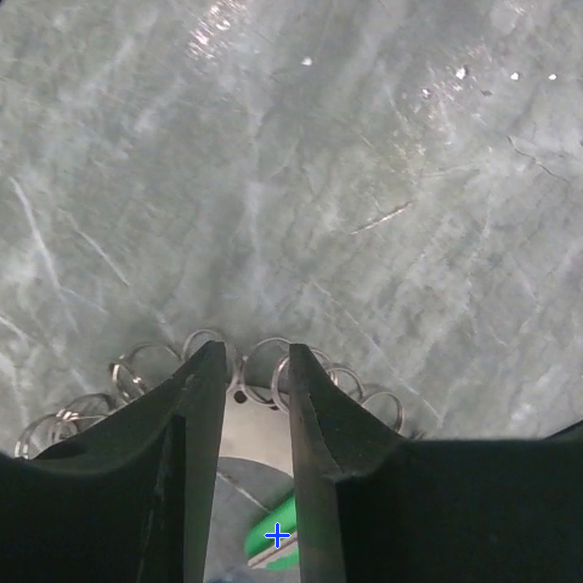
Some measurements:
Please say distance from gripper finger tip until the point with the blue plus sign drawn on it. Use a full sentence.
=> The point with the blue plus sign drawn on it lies roughly 81 mm from the fingertips.
